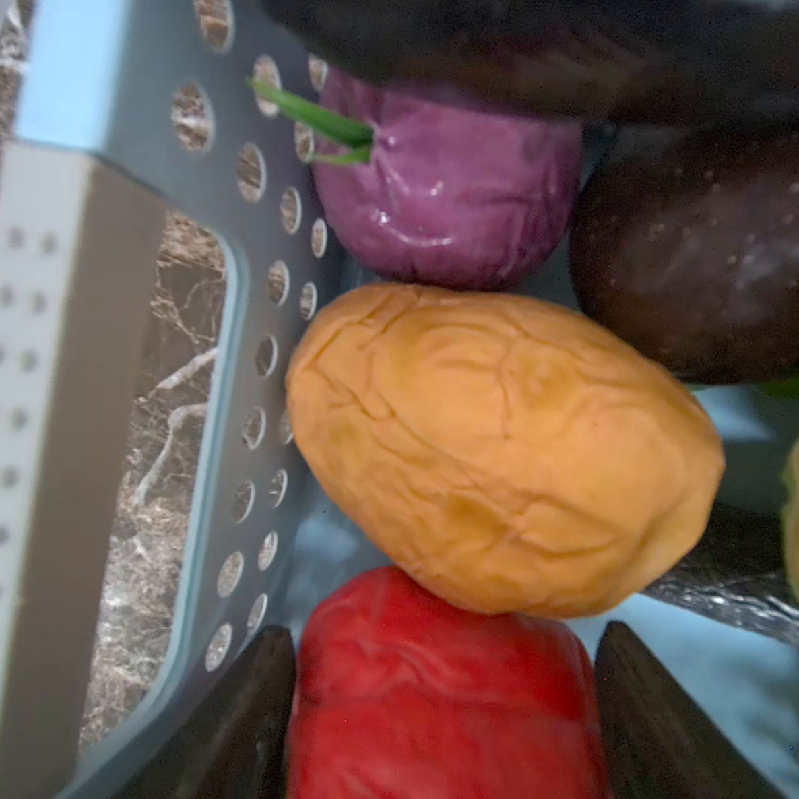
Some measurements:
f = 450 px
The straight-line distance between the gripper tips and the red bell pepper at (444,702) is 16 mm.
